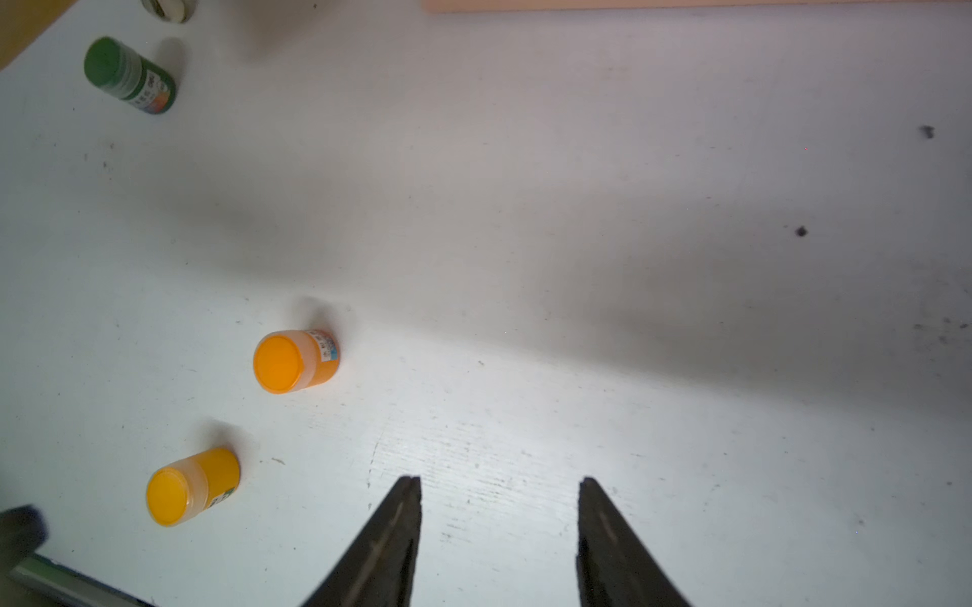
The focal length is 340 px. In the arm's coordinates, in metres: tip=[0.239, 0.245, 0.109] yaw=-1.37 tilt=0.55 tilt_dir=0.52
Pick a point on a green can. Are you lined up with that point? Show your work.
Green can: at (119, 70)
Spot straight below the gripper: (525, 405)
Gap right in the image ≈ -0.269 m
Gap up in the image ≈ 0.201 m
Image right, in the arm's axes = (cos(yaw), sin(yaw)) = (cos(-1.37), sin(-1.37)) = (0.199, -0.980)
Image up, in the arm's axes = (-sin(yaw), cos(yaw)) = (0.980, 0.199)
Move = gap right × image right + gap up × image up = -0.269 × (0.199, -0.980) + 0.201 × (0.980, 0.199) = (0.143, 0.304) m
Target = tip + move = (0.239, 0.245) + (0.143, 0.304) = (0.382, 0.549) m
Distance to move = √(0.143² + 0.304²) = 0.336 m
Lined up (within 0.02 m)? 0.336 ≥ 0.02, so no
